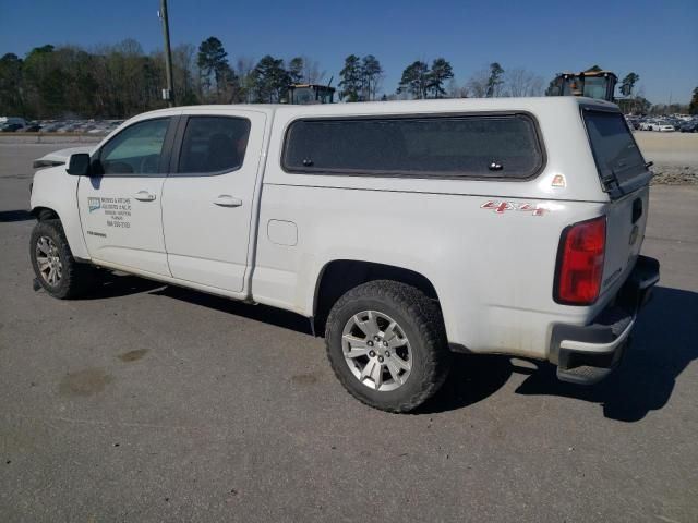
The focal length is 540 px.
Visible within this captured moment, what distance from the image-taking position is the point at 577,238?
2578mm

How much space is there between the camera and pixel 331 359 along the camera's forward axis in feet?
11.5

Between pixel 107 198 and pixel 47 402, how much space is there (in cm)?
191

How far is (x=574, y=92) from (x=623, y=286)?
211cm

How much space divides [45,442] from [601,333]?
3.05 m

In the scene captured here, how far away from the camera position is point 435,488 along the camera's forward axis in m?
2.65

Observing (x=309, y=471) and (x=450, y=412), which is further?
(x=450, y=412)

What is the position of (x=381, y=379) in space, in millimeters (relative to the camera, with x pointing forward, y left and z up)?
(3354, -201, -741)

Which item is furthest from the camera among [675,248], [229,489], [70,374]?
[675,248]

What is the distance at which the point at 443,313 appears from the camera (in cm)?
300

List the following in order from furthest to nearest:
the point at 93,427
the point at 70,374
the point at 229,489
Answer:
1. the point at 70,374
2. the point at 93,427
3. the point at 229,489

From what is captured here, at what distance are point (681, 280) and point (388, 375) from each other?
14.5ft

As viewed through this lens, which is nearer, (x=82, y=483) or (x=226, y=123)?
(x=82, y=483)

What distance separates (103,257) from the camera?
15.9 ft

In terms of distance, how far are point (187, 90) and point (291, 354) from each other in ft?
243

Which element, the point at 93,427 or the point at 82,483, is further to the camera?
the point at 93,427

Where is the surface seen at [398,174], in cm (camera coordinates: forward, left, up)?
(314, -29, 51)

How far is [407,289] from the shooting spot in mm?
3176

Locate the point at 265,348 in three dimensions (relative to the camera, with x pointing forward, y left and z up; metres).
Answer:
(4.27, 0.67, -0.69)

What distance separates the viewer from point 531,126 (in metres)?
2.78

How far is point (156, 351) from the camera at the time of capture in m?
4.19

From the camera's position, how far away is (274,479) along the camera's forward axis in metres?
2.71

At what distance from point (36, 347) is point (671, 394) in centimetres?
468
